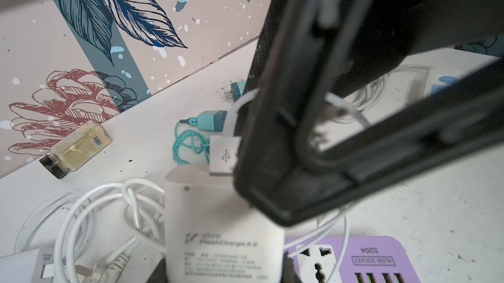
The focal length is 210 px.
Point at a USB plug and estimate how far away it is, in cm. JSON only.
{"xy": [223, 156], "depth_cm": 7.8}
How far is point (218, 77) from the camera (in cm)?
51.2
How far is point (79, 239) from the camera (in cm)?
28.7
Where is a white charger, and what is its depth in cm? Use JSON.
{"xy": [221, 223], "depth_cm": 7.2}
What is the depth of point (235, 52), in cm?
59.0
